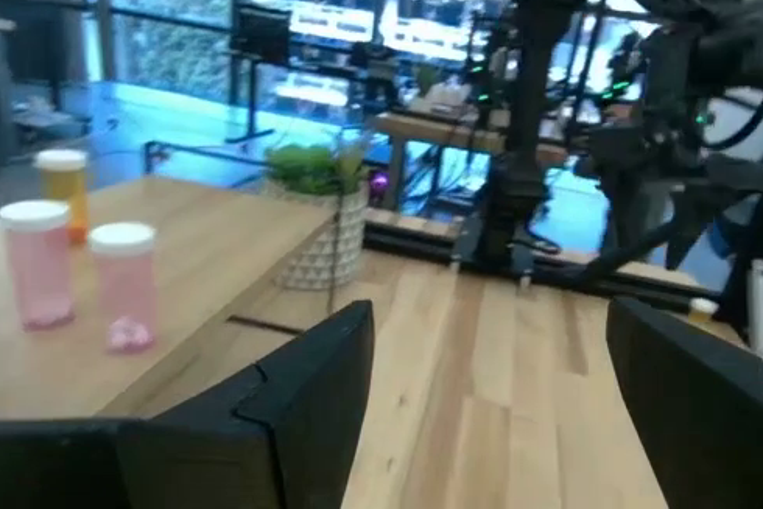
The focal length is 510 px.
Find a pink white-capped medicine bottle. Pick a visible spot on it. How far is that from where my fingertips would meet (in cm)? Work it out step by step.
Where the fingertips would meet: at (491, 321), depth ≈ 11.0 cm
Pink white-capped medicine bottle: at (31, 220), depth ≈ 23.8 cm
Forward = object depth − fingertip depth = 23.8 − 11.0 = 12.8 cm
Right of the fingertips ≈ -20.7 cm
Down from the fingertips ≈ -2.5 cm
Straight-line distance = √(forward² + right² + down²) = √(12.8² + (-20.7)² + (-2.5)²) = 24.5 cm
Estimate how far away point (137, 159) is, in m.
3.27
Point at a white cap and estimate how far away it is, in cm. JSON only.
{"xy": [119, 238], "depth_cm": 23.4}
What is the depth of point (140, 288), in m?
0.25
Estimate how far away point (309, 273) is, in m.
0.62
